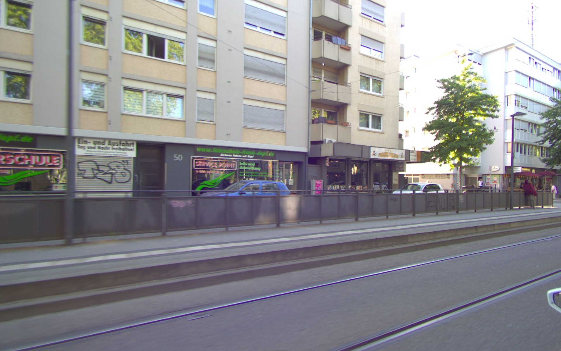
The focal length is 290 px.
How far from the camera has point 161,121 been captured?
47.6 ft

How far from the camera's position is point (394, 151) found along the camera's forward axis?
67.5 feet

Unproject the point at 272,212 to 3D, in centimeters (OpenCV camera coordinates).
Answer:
(-27, 89, 765)

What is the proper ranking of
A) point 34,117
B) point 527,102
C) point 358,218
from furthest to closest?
1. point 527,102
2. point 34,117
3. point 358,218

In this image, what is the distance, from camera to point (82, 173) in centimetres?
1293

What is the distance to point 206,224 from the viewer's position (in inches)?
265

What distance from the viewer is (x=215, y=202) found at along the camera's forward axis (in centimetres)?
676

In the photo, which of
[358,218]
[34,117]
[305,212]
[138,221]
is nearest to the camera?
[138,221]

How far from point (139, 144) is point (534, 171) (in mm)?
44907

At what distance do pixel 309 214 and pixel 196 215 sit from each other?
3.24 m

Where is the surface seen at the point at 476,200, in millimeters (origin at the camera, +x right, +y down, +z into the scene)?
(8726, 998, 12937)

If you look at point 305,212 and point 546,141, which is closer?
point 305,212

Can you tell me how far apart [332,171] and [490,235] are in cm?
1906

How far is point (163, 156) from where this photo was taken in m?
14.7

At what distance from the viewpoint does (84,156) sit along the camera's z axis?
513 inches

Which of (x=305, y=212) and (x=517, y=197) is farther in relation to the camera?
(x=517, y=197)

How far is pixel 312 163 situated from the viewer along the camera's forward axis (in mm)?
19353

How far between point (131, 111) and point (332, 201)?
1089cm

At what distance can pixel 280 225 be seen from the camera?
7595mm

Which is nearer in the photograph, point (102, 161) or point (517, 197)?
point (102, 161)

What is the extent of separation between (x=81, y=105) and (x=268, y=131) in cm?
937

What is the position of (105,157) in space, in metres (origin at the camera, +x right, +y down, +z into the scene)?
(-8.23, -0.88, 13.35)

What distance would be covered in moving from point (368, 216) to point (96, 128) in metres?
12.4
